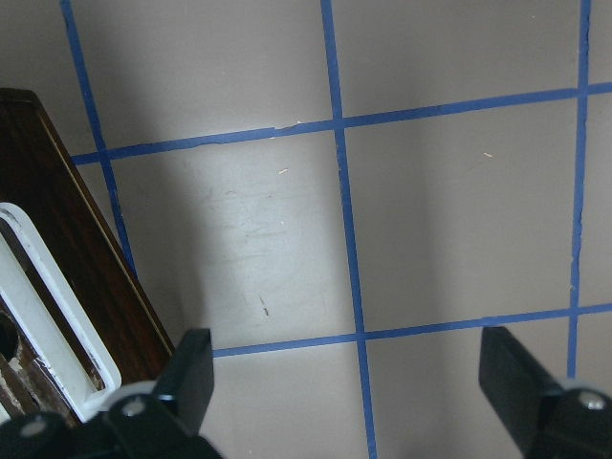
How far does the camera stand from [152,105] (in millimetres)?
430

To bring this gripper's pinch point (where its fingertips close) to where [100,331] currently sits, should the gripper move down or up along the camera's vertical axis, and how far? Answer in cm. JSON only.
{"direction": "down", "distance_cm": 5.1}

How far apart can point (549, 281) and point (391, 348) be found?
0.186 metres

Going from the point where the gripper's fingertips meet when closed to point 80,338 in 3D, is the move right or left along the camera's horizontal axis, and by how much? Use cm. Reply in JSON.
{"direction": "left", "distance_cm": 17.5}

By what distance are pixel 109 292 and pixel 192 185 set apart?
12.9 centimetres

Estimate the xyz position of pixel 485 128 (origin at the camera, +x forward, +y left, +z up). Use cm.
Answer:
(43.8, -16.8, 9.7)

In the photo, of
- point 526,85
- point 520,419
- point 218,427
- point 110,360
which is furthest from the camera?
point 218,427

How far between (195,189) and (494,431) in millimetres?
449

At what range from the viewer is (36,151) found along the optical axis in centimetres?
39.5

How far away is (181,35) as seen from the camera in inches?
16.27

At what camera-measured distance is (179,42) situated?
415 millimetres

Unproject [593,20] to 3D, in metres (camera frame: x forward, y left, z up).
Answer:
(0.412, -0.259, 0.192)

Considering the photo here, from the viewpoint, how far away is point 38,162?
0.392 m

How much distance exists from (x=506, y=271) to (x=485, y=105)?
0.578 ft

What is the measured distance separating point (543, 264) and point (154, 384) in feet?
1.527

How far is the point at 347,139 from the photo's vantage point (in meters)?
0.440

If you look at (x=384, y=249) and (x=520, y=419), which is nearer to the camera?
(x=520, y=419)

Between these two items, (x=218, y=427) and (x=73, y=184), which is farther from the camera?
(x=218, y=427)

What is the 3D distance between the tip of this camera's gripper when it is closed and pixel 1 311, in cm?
25.9

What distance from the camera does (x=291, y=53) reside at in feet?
1.372

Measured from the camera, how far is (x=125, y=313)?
43.3 cm

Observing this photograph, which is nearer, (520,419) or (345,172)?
(520,419)

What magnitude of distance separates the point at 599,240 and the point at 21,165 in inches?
21.93

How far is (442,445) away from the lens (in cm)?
54.2

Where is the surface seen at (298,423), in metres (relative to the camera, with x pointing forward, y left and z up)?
(0.532, 0.018, -0.232)

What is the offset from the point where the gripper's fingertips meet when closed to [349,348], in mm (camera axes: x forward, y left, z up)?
(345, -29, -98)

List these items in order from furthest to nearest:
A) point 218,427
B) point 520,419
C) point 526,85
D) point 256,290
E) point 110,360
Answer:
point 218,427, point 256,290, point 526,85, point 110,360, point 520,419
